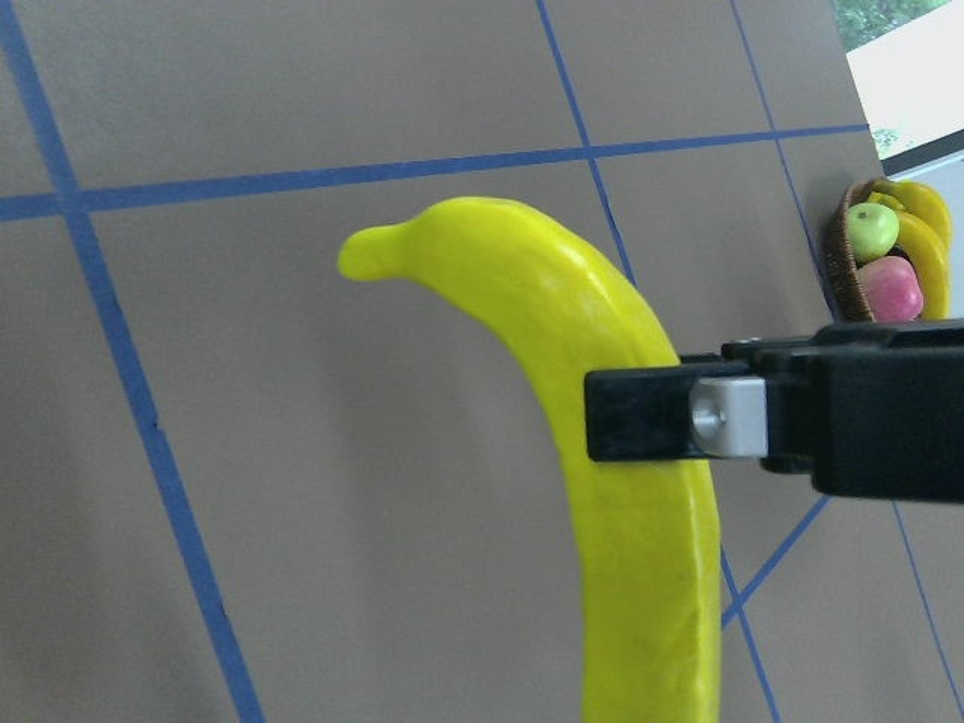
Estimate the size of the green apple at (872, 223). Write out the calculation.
Physical size: about 6.8 cm
Edges: (872, 204), (872, 259)
Apparent size = 259 - 204 = 55 px
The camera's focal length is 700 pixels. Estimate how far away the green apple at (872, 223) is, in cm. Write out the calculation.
Depth = focal length * physical size / apparent size = 700 * 6.8 / 55 = 86.5 cm
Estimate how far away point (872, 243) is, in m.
0.850
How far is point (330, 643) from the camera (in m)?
0.339
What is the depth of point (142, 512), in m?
0.294
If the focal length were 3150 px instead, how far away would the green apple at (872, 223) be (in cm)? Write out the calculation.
Depth = focal length * physical size / apparent size = 3150 * 6.8 / 55 = 389.5 cm
